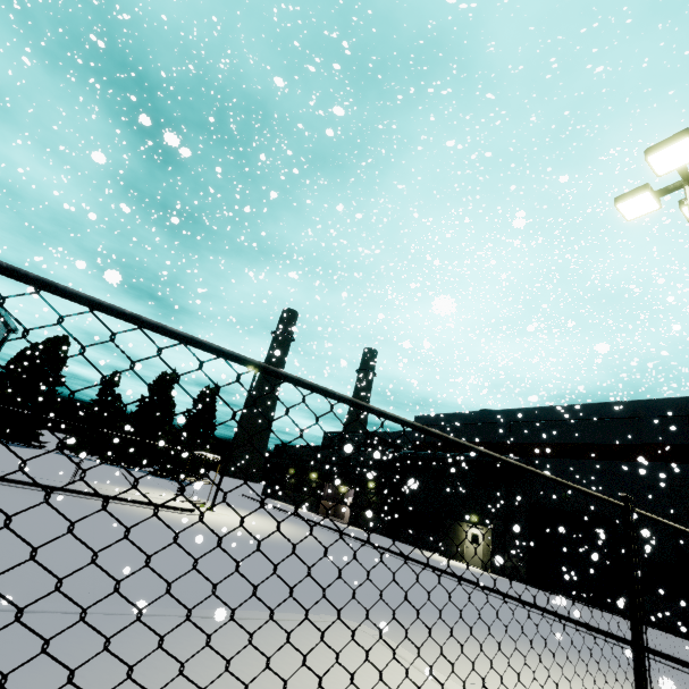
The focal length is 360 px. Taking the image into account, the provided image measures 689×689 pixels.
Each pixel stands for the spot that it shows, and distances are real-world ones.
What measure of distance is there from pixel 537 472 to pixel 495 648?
1023 cm

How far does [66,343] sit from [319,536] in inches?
1899

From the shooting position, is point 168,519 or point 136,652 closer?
point 136,652

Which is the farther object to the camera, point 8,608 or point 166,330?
point 8,608

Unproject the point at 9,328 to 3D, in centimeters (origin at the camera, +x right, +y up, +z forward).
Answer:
(-5171, 242, 5676)

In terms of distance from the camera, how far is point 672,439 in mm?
18973

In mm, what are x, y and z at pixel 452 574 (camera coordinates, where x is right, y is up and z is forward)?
(5654, -12055, 19006)

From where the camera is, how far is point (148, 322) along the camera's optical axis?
4.16 feet

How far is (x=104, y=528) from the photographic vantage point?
1273 centimetres

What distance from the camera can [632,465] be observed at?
1995cm

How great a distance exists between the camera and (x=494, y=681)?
7299mm

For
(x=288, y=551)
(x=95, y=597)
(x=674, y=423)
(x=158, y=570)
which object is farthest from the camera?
(x=674, y=423)

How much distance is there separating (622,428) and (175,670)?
24572mm

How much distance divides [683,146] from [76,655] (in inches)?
490

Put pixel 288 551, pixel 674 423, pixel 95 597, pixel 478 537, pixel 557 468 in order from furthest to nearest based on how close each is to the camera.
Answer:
pixel 478 537
pixel 557 468
pixel 674 423
pixel 288 551
pixel 95 597

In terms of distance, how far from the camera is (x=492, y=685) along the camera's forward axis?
23.4ft

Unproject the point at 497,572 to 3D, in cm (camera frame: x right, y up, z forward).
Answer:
(994, -1478, 2349)

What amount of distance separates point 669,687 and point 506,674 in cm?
612

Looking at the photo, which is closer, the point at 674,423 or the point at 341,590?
the point at 341,590

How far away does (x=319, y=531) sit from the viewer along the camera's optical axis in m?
26.5

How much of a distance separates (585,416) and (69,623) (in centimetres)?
2583

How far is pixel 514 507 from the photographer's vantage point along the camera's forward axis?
2437cm

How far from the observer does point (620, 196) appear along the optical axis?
8090 millimetres
